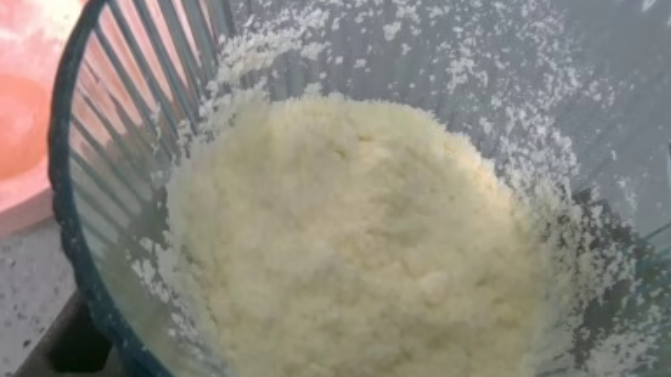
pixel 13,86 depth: 261 millimetres
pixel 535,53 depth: 117 millimetres
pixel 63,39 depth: 263 millimetres
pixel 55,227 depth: 246 millimetres
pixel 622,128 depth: 107 millimetres
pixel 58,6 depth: 258 millimetres
